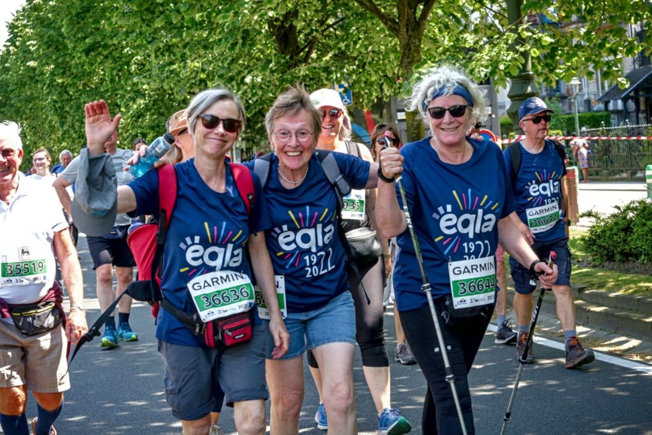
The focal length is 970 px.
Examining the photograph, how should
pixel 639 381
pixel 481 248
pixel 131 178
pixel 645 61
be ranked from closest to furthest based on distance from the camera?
pixel 481 248
pixel 639 381
pixel 131 178
pixel 645 61

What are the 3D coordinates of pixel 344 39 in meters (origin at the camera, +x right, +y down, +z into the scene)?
(0.38, -3.63, 19.81)

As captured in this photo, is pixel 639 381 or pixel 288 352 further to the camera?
pixel 639 381

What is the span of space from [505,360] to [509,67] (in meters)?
5.34

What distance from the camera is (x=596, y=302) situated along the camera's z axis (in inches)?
371

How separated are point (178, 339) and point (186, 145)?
150cm

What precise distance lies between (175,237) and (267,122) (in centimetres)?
90

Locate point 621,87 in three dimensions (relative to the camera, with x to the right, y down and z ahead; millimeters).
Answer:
(4257, -1870, 14008)

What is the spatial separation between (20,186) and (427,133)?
14.4 meters

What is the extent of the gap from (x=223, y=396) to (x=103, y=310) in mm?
5741

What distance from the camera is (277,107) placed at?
4.77 m

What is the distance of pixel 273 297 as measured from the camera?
4613 mm

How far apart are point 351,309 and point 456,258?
0.76 meters

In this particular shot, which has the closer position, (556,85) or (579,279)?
(579,279)

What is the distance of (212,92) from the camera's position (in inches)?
176

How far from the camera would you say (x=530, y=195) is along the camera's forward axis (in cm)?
776

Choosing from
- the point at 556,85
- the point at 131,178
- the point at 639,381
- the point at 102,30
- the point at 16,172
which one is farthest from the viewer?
the point at 102,30

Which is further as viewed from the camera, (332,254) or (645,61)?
(645,61)

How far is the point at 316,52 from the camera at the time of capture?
2081 centimetres

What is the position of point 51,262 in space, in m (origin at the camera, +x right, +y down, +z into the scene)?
(-1.50, 0.25, 5.33)

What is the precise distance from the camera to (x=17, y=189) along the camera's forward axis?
17.0 ft

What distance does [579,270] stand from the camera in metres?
11.4

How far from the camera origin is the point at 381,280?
5.97 meters
